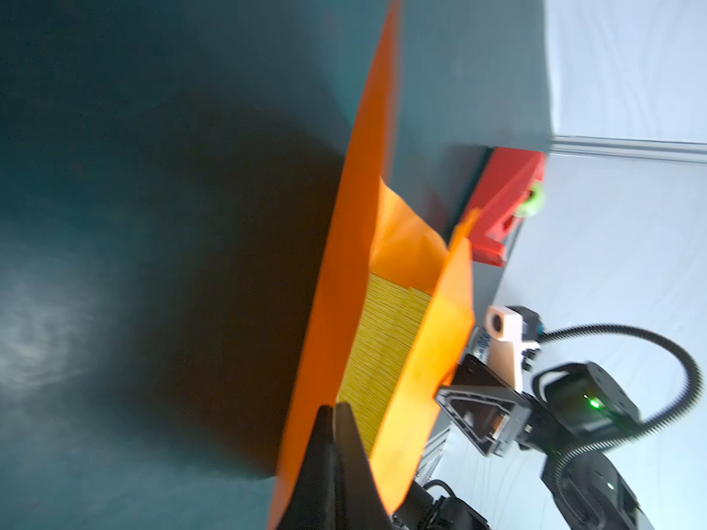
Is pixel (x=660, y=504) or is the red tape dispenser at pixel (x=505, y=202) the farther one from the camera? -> pixel (x=660, y=504)
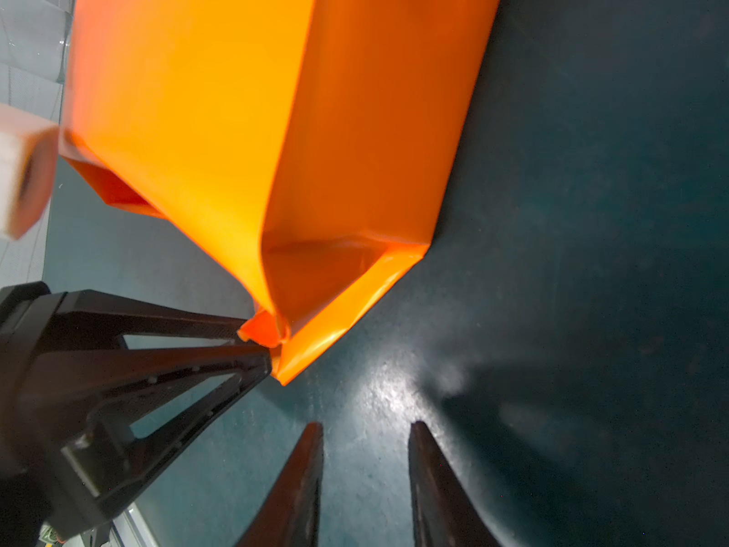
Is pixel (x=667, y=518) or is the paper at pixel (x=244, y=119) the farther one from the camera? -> pixel (x=667, y=518)
